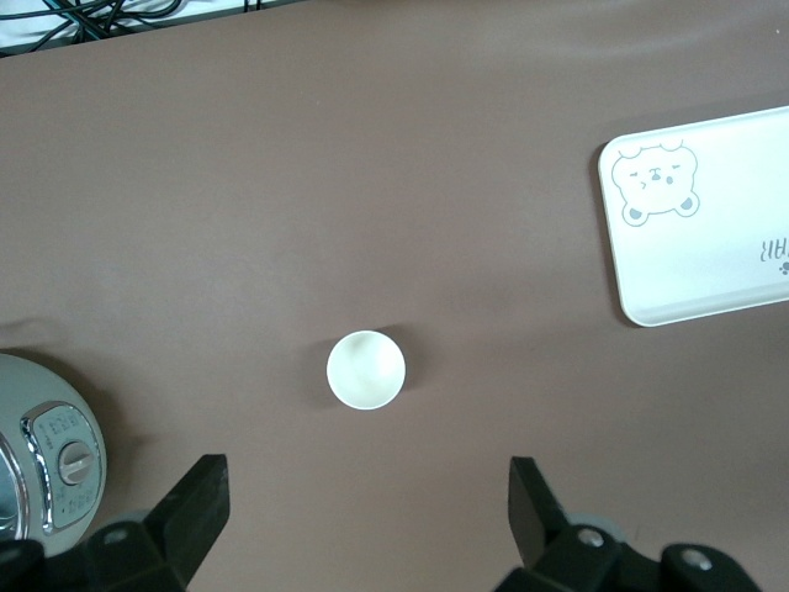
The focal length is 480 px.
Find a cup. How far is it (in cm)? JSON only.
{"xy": [365, 368], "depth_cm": 54.4}
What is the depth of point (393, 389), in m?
0.497
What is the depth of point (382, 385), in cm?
52.3
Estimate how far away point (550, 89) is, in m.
0.546
